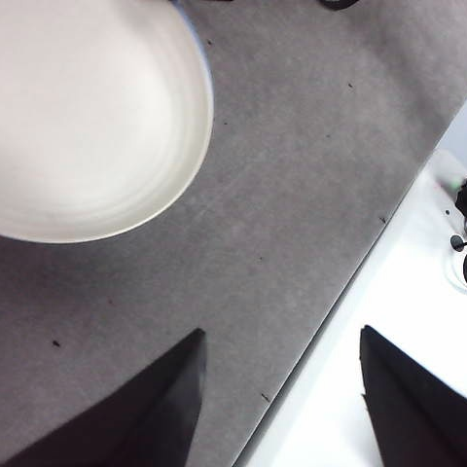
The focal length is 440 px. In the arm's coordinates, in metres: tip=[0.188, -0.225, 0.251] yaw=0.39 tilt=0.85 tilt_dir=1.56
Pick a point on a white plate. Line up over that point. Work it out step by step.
White plate: pixel (73, 117)
Where the gripper would land: (158, 393)
Error right in the image ≈ -0.080 m
Error up in the image ≈ 0.153 m
Image right, in the arm's axes = (cos(yaw), sin(yaw)) = (cos(0.39), sin(0.39)) = (0.925, 0.380)
Image up, in the arm's axes = (-sin(yaw), cos(yaw)) = (-0.380, 0.925)
Move = error right · image right + error up · image up = -0.080 · (0.925, 0.380) + 0.153 · (-0.380, 0.925) = (-0.132, 0.111) m
New position = tip + move = (0.188, -0.225) + (-0.132, 0.111) = (0.056, -0.114) m
Length of the move = √((-0.132)² + 0.111²) = 0.172 m
Already lined up (within 0.02 m)? 0.172 ≥ 0.02, so no
